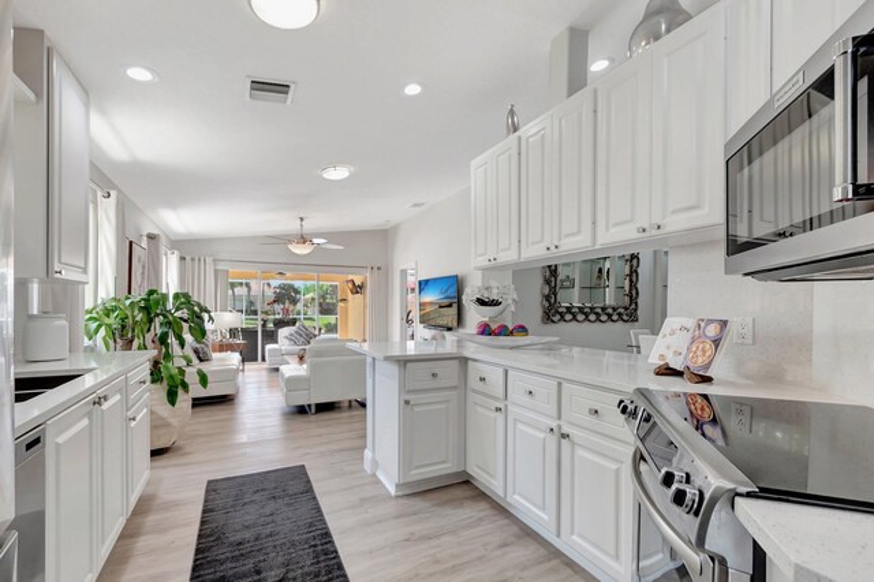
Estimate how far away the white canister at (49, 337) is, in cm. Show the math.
Edge pixels: (46, 313), (46, 361)
Real span ≈ 25.4 cm
Span in the image = 361 - 313 = 48 px
Focal length ≈ 420 px
Depth = focal length × real span / span in the image = 420 × 25.4 / 48 = 222.2 cm
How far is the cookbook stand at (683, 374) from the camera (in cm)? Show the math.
Edge pixels: (653, 368), (713, 380)
Real span ≈ 24.0 cm
Span in the image = √((713 - 653)² + (380 - 368)²) = 61 px
Depth = focal length × real span / span in the image = 420 × 24.0 / 61 = 165.2 cm
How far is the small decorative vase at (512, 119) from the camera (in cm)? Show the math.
Edge pixels: (513, 104), (513, 134)
Real span ≈ 21.0 cm
Span in the image = 134 - 104 = 30 px
Depth = focal length × real span / span in the image = 420 × 21.0 / 30 = 294.0 cm
